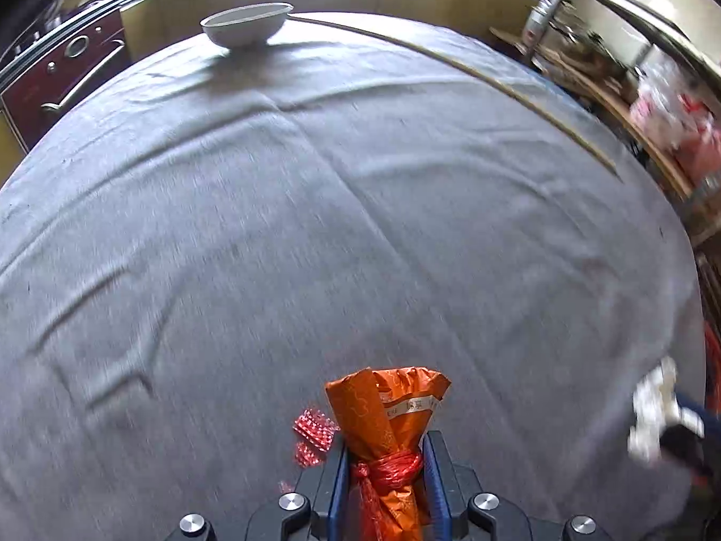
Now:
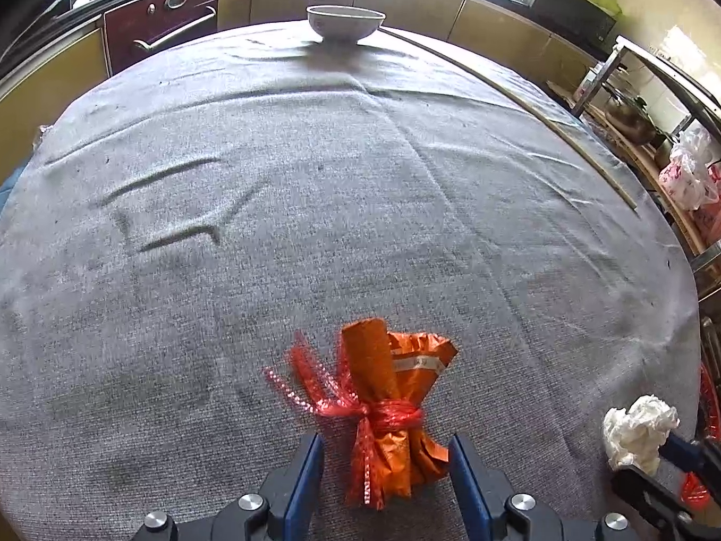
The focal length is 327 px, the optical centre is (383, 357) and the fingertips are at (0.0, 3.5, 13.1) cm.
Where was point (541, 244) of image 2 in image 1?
[515, 272]
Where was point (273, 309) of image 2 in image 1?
[227, 462]
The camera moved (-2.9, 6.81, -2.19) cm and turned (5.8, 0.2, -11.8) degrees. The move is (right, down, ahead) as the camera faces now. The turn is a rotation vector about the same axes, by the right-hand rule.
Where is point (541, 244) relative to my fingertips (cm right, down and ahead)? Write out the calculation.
In image 1: (515, 272)
Lens distortion: too large to triangulate
Estimated depth ≈ 21.2 cm
Right of the camera ≈ 11.7 cm
Down from the camera ≈ -8.4 cm
From the fingertips = (right, down, depth) - fingertips = (11.7, -8.4, 21.2) - (0.0, 3.5, 13.1) = (11.7, -11.9, 8.1) cm
Between the fingers? no
